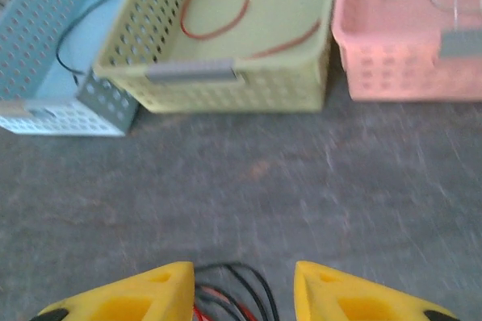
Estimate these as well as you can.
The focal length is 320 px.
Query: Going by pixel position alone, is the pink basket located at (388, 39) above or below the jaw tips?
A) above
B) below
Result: A)
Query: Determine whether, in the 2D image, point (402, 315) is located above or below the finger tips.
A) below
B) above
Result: A)
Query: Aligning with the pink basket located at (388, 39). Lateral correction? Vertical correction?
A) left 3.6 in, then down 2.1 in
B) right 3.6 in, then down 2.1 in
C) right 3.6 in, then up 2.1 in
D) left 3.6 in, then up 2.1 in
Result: C)
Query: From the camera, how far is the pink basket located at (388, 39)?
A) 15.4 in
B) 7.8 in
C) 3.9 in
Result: B)
